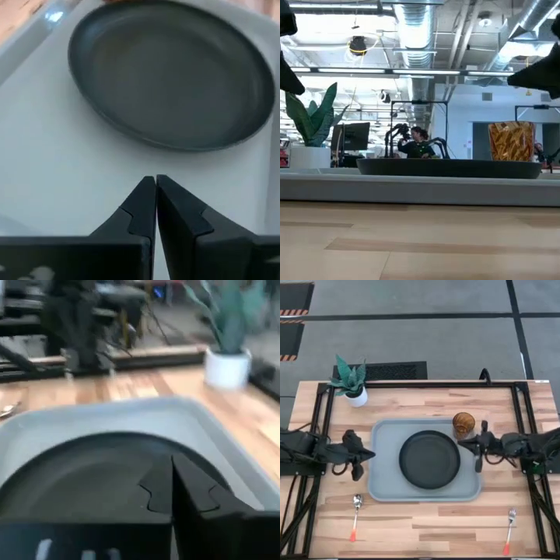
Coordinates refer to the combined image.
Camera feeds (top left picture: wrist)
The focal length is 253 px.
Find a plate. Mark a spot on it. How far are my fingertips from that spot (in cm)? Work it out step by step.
Where the fingertips would meet: at (154, 186), depth ≈ 11.0 cm
Plate: at (172, 70), depth ≈ 33.4 cm
Forward = object depth − fingertip depth = 33.4 − 11.0 = 22.4 cm
Right of the fingertips ≈ 4.4 cm
Down from the fingertips ≈ -11.5 cm
Straight-line distance = √(forward² + right² + down²) = √(22.4² + 4.4² + (-11.5)²) = 25.6 cm
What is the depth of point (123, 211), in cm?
7.2
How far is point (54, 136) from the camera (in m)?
0.27
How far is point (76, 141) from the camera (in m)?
0.27
